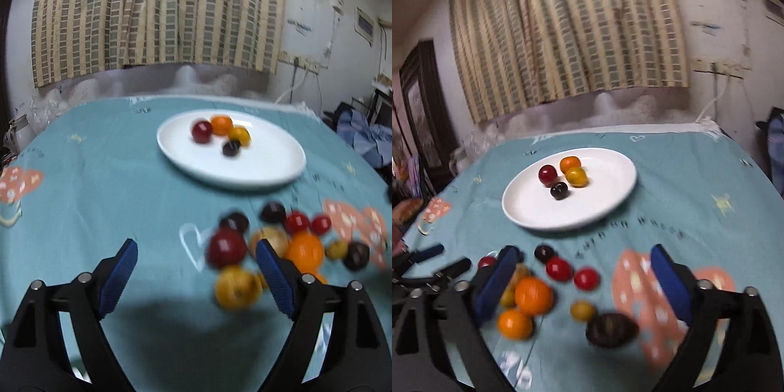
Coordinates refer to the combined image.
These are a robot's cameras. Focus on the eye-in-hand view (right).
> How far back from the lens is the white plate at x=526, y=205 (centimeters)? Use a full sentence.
Looking through the camera, the white plate at x=526, y=205 is about 35.0 centimeters away.
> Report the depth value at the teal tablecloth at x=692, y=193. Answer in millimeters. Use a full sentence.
The distance between the lens and the teal tablecloth at x=692, y=193 is 275 millimeters.
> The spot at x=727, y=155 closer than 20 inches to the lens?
Yep
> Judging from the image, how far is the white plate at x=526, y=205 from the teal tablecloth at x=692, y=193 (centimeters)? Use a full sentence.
A straight line from the white plate at x=526, y=205 to the teal tablecloth at x=692, y=193 would be 30.5 centimeters long.
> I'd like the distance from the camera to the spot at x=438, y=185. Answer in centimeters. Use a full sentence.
The spot at x=438, y=185 has a depth from the camera of 149.1 centimeters.
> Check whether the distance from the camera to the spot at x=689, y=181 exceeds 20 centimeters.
Yep
